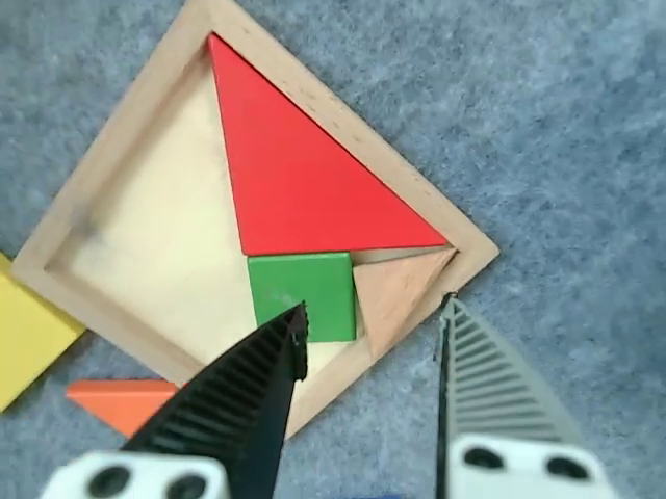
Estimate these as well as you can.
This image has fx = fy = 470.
Question: What distance separates the red triangle at pixel (302, 177) from the camera, in centimeters?
Answer: About 15 centimeters.

Question: Please report the distance between the lens and the point at (433, 279). Use centimeters.
Answer: About 16 centimeters.

Question: How far are the green square at pixel (308, 291) and the red triangle at pixel (302, 177) from each other, in centimeters?
Answer: About 4 centimeters.

Question: what is distance between the square wooden tray at pixel (343, 133) and the point at (560, 452)
Use centimeters.
Answer: About 10 centimeters.

Question: Compare the depth of the square wooden tray at pixel (343, 133) and the yellow triangle at pixel (26, 338); which is closer to the camera?
Answer: The square wooden tray.

Question: What's the z-distance of the green square at pixel (308, 291) from the camera, in centimeters?
Answer: About 16 centimeters.

Question: Please tell me the depth of the point at (461, 177) as seen from the camera. Use centimeters.
Answer: About 16 centimeters.

Question: Tell me how far into the scene the point at (560, 452) sits, measured from the camera. Use centimeters.
Answer: About 7 centimeters.

